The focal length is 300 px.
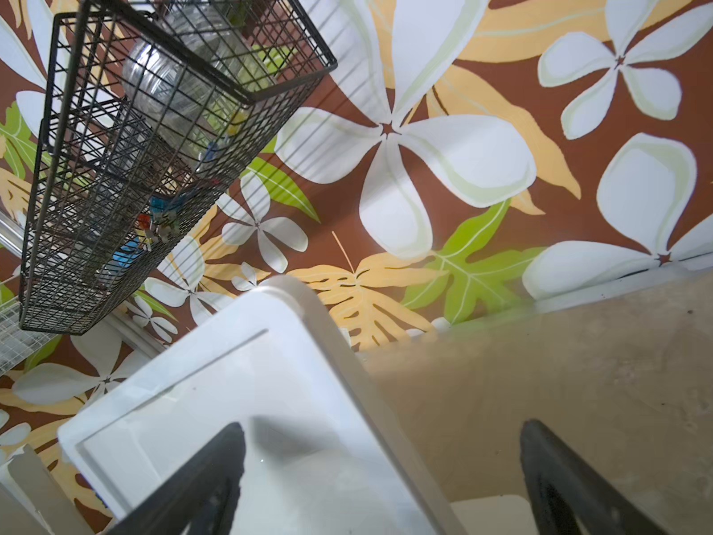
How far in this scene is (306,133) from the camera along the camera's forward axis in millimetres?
321

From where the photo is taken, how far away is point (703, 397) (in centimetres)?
16.2

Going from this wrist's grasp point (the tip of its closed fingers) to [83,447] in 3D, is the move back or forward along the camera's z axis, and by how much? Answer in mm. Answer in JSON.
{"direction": "forward", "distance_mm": 60}

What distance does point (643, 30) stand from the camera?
0.598 feet

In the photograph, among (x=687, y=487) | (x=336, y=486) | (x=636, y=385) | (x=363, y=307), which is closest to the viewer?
(x=336, y=486)

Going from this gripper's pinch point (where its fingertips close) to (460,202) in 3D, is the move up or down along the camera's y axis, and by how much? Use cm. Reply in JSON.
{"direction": "up", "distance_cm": 11.2}

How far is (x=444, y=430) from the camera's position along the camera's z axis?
26.6cm

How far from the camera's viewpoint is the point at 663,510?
0.471 feet

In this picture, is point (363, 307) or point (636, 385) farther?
point (363, 307)

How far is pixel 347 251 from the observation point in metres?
0.394

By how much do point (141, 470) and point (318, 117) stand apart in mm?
283

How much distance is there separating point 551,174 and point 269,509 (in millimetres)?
292

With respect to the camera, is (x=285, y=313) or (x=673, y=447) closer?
(x=285, y=313)

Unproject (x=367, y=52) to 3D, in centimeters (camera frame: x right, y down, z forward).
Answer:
(1.0, -17.0, 25.5)

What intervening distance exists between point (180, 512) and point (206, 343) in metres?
0.039

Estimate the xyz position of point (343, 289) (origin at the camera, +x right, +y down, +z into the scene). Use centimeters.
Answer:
(-1.7, 3.0, 44.0)

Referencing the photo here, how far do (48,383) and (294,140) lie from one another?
2.518 feet

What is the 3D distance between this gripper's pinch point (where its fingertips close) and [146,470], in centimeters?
11.2

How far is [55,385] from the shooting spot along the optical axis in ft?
2.275

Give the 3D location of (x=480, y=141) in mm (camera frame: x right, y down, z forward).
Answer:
(111, -105, 259)

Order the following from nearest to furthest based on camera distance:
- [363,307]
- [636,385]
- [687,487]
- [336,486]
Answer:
[336,486] → [687,487] → [636,385] → [363,307]

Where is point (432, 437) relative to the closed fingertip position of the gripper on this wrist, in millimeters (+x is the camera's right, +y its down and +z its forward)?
(62, 94, 175)

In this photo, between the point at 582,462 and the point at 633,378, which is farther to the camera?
the point at 633,378

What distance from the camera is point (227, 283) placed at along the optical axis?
54.6 cm

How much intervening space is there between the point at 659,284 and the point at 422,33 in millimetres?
271

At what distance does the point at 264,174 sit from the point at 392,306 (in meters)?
0.230

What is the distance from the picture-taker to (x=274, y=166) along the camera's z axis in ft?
1.184
